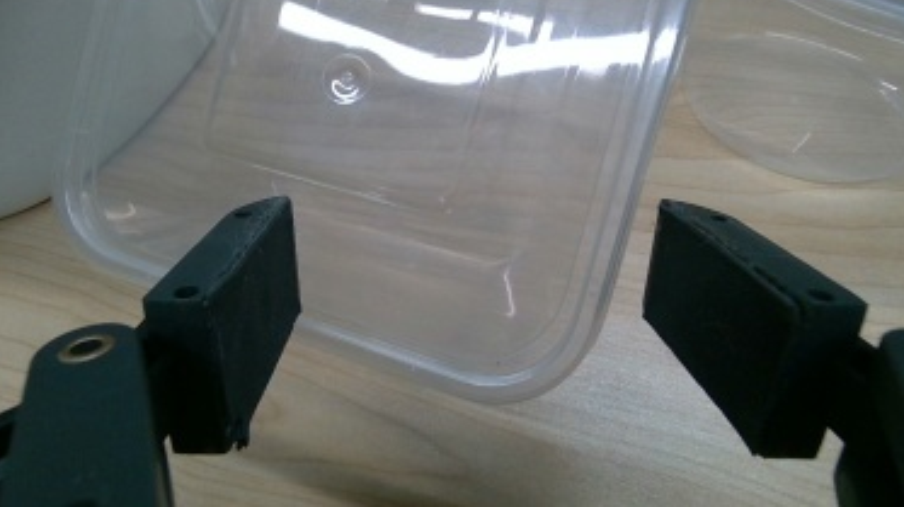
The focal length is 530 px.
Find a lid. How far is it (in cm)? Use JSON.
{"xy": [422, 88], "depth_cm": 20.1}
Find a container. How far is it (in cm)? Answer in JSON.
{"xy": [813, 73], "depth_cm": 21.5}
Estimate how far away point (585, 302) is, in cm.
15.1
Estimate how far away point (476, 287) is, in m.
0.153
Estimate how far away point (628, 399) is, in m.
0.134
